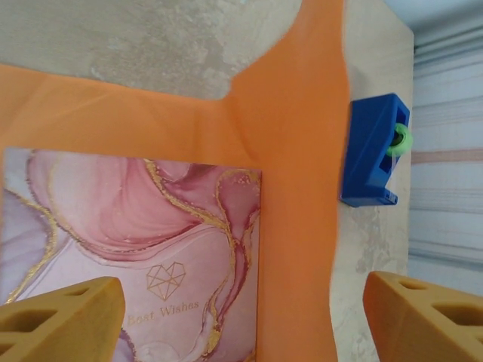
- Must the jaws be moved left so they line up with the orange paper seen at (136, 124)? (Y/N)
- Y
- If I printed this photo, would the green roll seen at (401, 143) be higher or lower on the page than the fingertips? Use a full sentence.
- The green roll seen at (401, 143) is higher in the photo.
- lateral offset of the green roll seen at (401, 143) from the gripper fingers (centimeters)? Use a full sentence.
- Relative to the jaws, the side-to-side position of the green roll seen at (401, 143) is 21.4 cm right.
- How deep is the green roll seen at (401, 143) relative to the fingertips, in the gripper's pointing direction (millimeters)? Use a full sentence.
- The fingertips would come level with the green roll seen at (401, 143) after a forward move of 302 mm.
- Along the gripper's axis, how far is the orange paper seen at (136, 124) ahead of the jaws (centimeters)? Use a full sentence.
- Along where the gripper points, the separation between its tips and the orange paper seen at (136, 124) is 15.4 cm.
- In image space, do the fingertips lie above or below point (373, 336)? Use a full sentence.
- In the image, the fingertips are above point (373, 336).
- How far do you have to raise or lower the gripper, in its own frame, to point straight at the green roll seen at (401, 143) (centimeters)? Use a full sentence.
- In the gripper frame, the vertical correction needed to align with the green roll seen at (401, 143) is 5.6 cm down.
